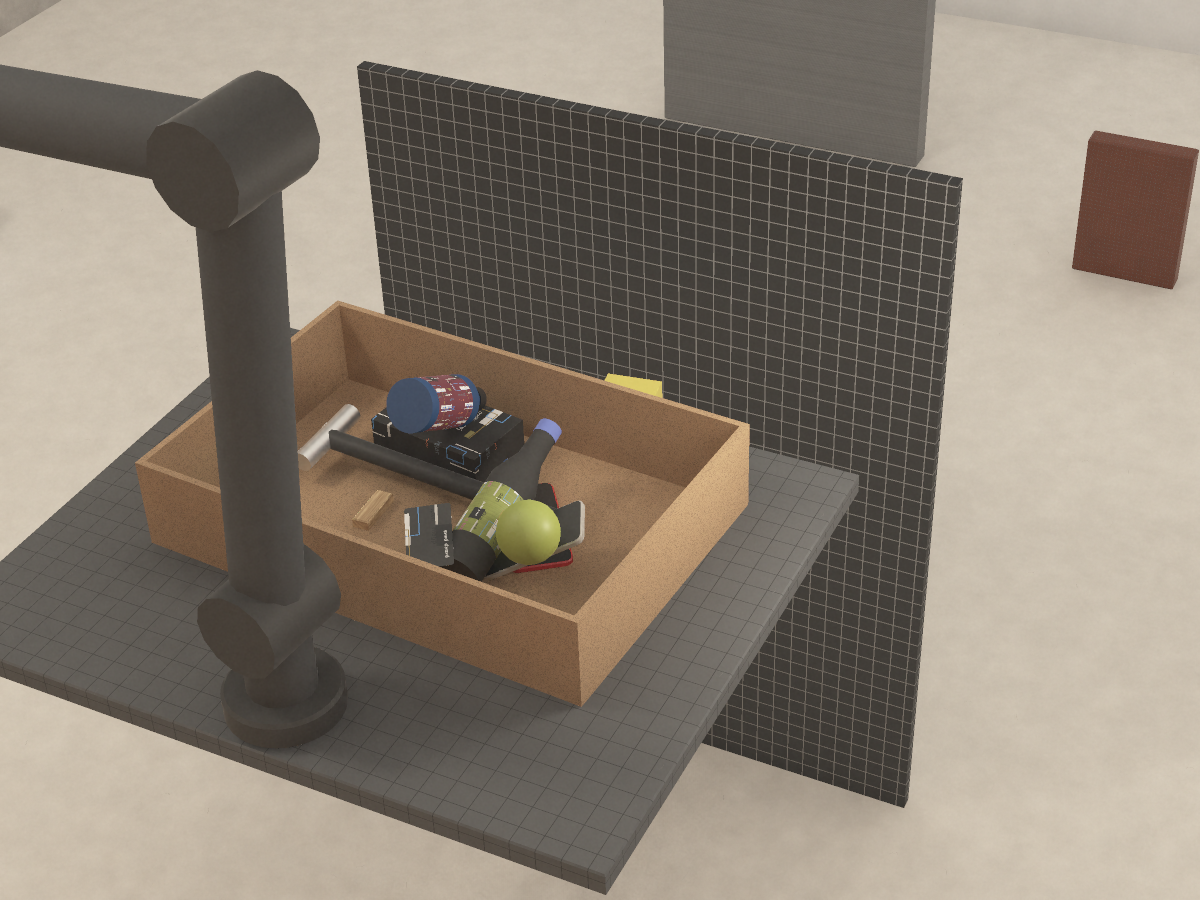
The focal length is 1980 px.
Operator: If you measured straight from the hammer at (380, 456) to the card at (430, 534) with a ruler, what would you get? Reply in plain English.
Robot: roughly 0.21 m
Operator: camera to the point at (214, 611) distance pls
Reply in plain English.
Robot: That's 2.02 m.
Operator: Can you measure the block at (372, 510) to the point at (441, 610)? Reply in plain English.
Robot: The distance is about 0.27 m.
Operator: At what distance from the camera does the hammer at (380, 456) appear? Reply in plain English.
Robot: Somewhere near 2.43 m.
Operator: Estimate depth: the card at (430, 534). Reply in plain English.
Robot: Close to 2.26 m.
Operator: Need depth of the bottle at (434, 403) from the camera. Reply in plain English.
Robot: Approximately 2.33 m.
